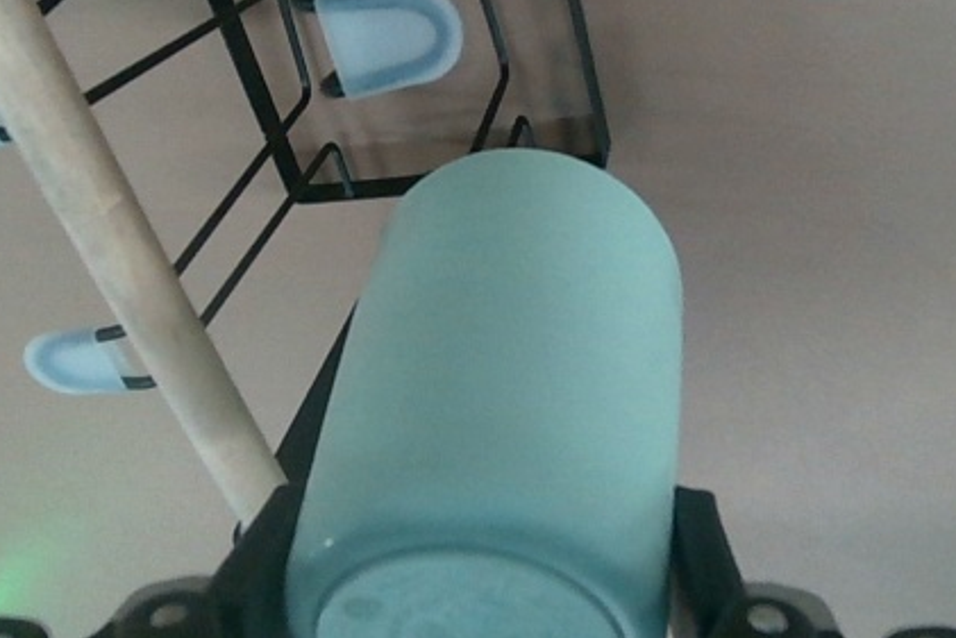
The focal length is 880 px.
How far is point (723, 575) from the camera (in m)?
0.125
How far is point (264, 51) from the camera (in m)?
0.330
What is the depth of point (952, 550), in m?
0.433
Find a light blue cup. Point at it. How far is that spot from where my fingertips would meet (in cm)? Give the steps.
Where the fingertips would meet: at (499, 530), depth ≈ 16.4 cm
Light blue cup: at (478, 580), depth ≈ 11.8 cm
Forward = object depth − fingertip depth = 11.8 − 16.4 = -4.6 cm
Right of the fingertips ≈ 0.0 cm
Down from the fingertips ≈ -1.0 cm
Distance = √(forward² + right² + down²) = √((-4.6)² + 0.0² + (-1.0)²) = 4.7 cm
